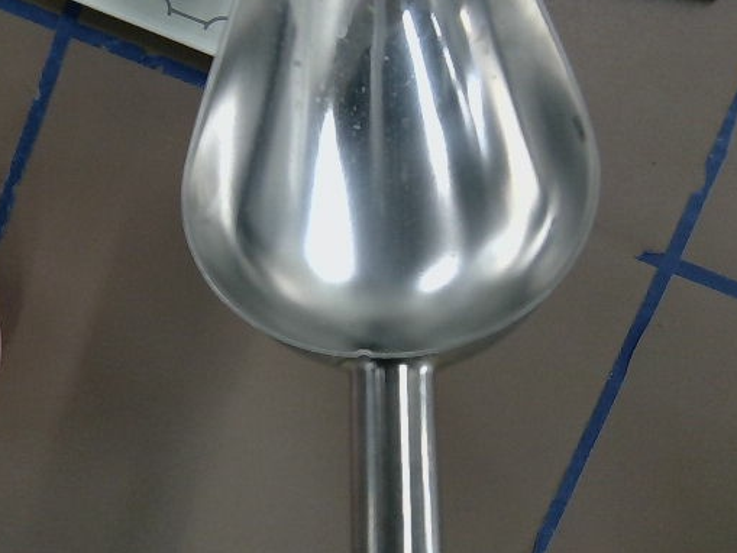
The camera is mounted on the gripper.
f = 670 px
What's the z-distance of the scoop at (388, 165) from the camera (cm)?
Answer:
approximately 14.5 cm
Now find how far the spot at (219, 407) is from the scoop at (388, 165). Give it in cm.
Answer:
approximately 31.4 cm
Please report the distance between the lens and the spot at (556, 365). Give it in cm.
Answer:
approximately 42.7 cm
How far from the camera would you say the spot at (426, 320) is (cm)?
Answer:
approximately 13.7 cm
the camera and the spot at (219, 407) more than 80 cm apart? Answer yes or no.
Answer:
no
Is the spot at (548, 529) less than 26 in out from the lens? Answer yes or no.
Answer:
yes
